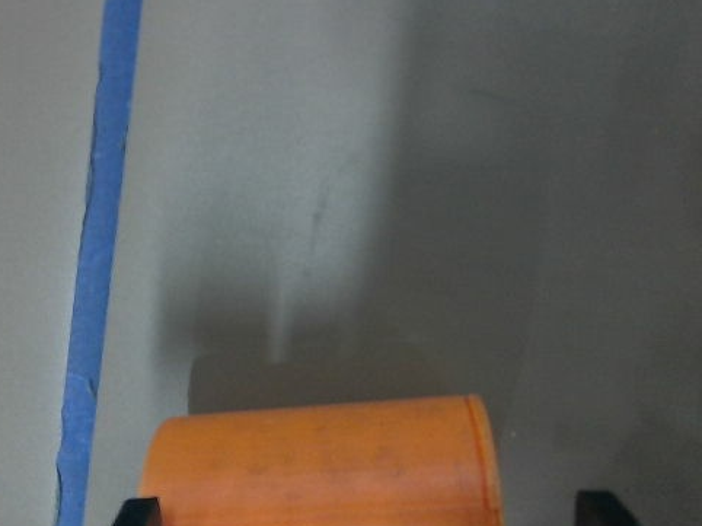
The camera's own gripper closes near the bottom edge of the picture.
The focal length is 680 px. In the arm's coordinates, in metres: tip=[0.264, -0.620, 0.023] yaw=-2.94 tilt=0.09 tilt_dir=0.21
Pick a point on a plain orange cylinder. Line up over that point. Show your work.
Plain orange cylinder: pixel (350, 501)
Where the gripper would land: (362, 510)
Error right in the image ≈ -0.002 m
Error up in the image ≈ 0.009 m
Image right, in the arm's axes = (cos(yaw), sin(yaw)) = (cos(-2.94), sin(-2.94)) = (-0.980, -0.200)
Image up, in the arm's axes = (-sin(yaw), cos(yaw)) = (0.200, -0.980)
Move = error right × image right + error up × image up = -0.002 × (-0.980, -0.200) + 0.009 × (0.200, -0.980) = (0.004, -0.008) m
Goal = tip + move = (0.264, -0.620) + (0.004, -0.008) = (0.268, -0.628) m
Distance to move = √(0.004² + (-0.008)²) = 0.009 m
Lined up before moving (within 0.02 m)? 0.009 < 0.02, so yes
